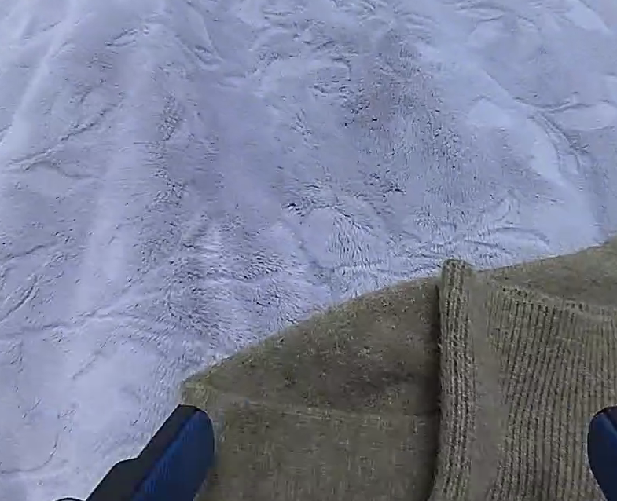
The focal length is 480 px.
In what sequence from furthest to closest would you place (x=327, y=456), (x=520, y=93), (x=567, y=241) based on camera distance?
(x=520, y=93)
(x=567, y=241)
(x=327, y=456)

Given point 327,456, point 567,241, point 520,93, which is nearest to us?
point 327,456

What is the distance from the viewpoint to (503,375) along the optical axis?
5.60 inches

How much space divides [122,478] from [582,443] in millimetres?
134

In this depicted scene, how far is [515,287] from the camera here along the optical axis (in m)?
0.156

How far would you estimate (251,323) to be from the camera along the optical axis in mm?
167

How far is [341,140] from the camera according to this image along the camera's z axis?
209mm

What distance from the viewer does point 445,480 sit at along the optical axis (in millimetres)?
127

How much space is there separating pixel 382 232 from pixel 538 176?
0.079m

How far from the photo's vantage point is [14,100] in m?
0.226

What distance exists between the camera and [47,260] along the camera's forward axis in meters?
0.173

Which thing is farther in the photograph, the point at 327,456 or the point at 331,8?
the point at 331,8

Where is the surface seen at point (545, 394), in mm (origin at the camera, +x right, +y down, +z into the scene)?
(75, 47, 138)

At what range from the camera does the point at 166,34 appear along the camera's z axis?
22.4 centimetres

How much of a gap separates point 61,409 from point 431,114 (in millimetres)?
199

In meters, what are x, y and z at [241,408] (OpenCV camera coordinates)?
(-0.022, 0.049, 0.145)

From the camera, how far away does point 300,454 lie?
13.7 cm

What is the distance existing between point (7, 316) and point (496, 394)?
0.599 feet

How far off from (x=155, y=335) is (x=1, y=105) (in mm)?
176

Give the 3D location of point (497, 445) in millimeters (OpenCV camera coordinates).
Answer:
(56, 60, 132)

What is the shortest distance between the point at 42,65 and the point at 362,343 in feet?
0.780

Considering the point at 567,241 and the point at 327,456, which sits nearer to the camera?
the point at 327,456
